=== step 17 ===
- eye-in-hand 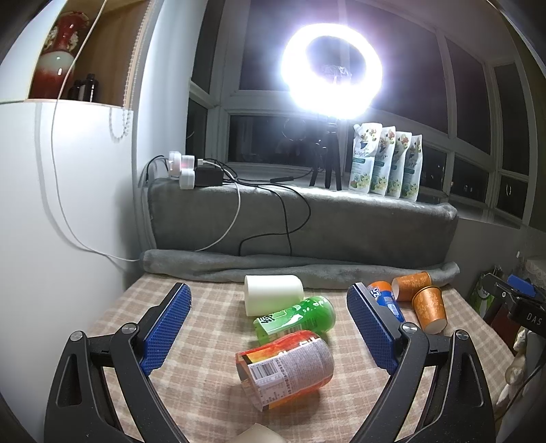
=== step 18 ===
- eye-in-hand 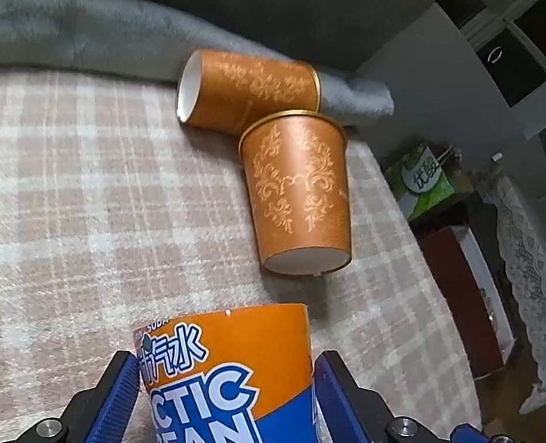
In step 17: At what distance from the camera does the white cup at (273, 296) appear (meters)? Approx. 0.328 m.
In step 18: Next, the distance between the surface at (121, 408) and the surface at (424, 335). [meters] Approx. 0.272 m.
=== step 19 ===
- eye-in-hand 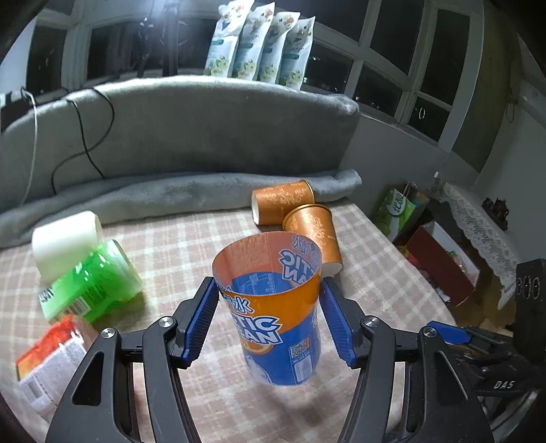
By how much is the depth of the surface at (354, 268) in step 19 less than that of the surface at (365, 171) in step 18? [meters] 0.072 m.
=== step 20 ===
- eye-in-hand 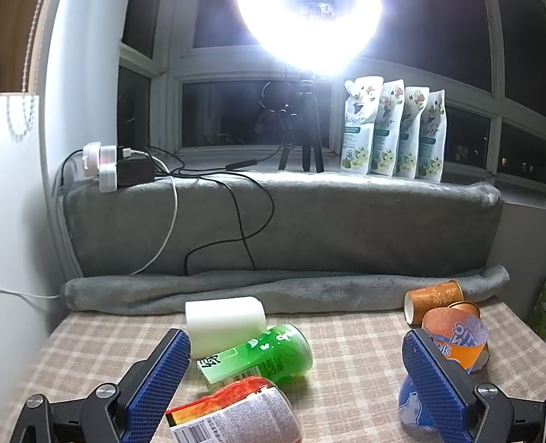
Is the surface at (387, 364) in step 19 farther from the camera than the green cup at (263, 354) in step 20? No.
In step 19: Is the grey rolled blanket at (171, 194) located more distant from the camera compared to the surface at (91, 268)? Yes.
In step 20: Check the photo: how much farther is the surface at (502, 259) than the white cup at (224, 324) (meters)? Approx. 0.162 m.
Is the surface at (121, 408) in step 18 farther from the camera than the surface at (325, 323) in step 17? No.
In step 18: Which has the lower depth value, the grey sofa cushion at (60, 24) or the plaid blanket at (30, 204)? The plaid blanket.
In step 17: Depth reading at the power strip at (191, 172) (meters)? Approx. 0.417 m.
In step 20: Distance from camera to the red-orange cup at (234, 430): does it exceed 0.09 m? Yes.
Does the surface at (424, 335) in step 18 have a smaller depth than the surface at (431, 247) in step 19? Yes.
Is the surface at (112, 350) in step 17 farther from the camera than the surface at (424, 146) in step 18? No.
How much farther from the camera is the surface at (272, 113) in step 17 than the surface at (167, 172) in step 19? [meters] 0.743 m.
